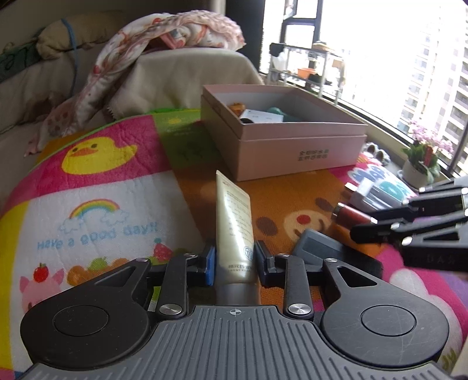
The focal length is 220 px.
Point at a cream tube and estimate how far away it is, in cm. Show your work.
Location: (235, 216)
Endpoints: (215, 239), (253, 236)
Size in the image = √((253 − 215)² + (239 − 236)²) = 38 px
Physical size ≈ 2.4 cm
Depth = focal length × physical size ÷ size in the image = 220 × 2.4 ÷ 38 = 13.9 cm
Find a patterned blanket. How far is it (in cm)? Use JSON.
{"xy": [164, 32], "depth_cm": 35.3}
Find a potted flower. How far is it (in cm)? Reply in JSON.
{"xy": [421, 164], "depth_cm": 114.8}
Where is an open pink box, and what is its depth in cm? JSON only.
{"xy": [292, 152], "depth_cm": 24.2}
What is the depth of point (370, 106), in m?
1.94
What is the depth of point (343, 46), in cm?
187.6
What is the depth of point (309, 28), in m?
2.06
